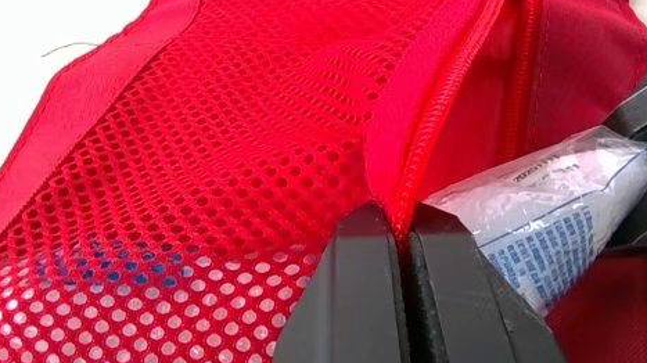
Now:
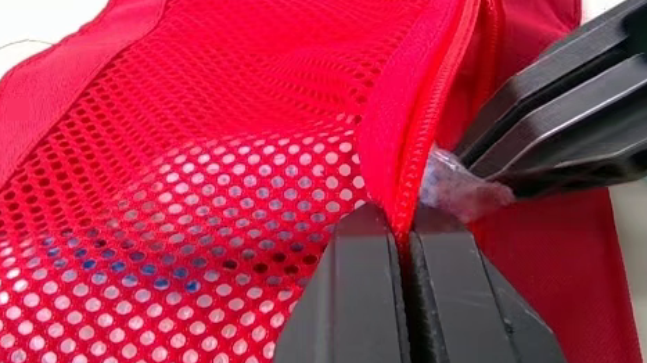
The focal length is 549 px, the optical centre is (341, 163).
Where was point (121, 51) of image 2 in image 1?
[158, 52]
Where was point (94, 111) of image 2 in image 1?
[129, 115]
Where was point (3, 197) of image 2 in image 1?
[39, 200]
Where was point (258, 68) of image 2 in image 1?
[277, 66]
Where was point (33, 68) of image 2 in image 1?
[76, 72]
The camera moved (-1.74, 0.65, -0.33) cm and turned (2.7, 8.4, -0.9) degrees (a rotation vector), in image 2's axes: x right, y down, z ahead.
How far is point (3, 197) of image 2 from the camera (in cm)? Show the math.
In image 1: (39, 200)
Lens distortion: small
Without the rotation = (39, 200) rotated by (-2.7, -8.4, 0.9) degrees = (-78, 225)
Shift in x = -78 - 3 = -81 px
Pixels from centre = -78 - 341 = -419 px
Depth = (focal length × move right - pixels from centre × move ahead) / shift = (549 × (-1.74) - (-419) × (-0.33)) / (-81) = (-955.26 - 138.27) / (-81) = -1093.53 / (-81) = 13.5 cm
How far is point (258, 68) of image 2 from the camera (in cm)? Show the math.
In image 1: (277, 66)
Lens distortion: small
Without the rotation = (277, 66) rotated by (-2.7, -8.4, 0.9) degrees = (196, 89)
Shift in x = 196 - 258 = -62 px
Pixels from centre = 196 - 341 = -145 px
Depth = (focal length × move right - pixels from centre × move ahead) / shift = (549 × (-1.74) - (-145) × (-0.33)) / (-62) = (-955.26 - 47.85) / (-62) = -1003.11 / (-62) = 16.2 cm
